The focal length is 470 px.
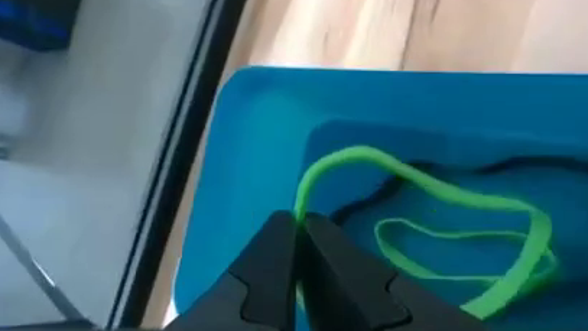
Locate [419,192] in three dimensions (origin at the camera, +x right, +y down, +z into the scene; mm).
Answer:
(59, 13, 227)

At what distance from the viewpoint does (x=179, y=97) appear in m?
0.33

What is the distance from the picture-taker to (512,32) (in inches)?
8.57

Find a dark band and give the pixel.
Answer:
(543, 161)

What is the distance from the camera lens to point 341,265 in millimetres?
79

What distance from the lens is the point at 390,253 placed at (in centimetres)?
22.9

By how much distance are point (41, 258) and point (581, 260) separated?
235.7cm

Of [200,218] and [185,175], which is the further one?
[185,175]

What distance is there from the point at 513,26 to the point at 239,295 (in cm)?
20.2

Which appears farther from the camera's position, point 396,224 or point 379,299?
point 396,224

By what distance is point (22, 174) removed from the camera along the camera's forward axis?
2.36 meters

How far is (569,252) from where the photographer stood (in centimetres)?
19.0

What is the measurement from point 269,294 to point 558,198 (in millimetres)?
167

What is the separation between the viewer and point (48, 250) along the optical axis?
2.08 meters

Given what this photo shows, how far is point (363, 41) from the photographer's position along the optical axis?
263mm

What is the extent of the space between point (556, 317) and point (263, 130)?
15.3 cm

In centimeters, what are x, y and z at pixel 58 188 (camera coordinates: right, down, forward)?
(-110.4, 10.9, 210.7)

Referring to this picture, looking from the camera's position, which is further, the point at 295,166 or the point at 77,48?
the point at 77,48
